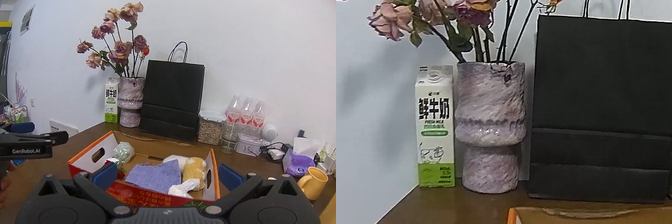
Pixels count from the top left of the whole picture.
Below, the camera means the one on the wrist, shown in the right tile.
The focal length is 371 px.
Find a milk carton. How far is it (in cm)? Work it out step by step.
Pixel: (436, 126)
Edges: (433, 65), (436, 188)
Apparent size = sqrt((436 - 433)**2 + (188 - 65)**2) = 123 px
Actual size ~ 23.9 cm
Depth = focal length * actual size / apparent size = 371 * 23.9 / 123 = 72.1 cm
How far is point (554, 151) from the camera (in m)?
0.666
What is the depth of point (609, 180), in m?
0.662
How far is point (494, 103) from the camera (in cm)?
64.6
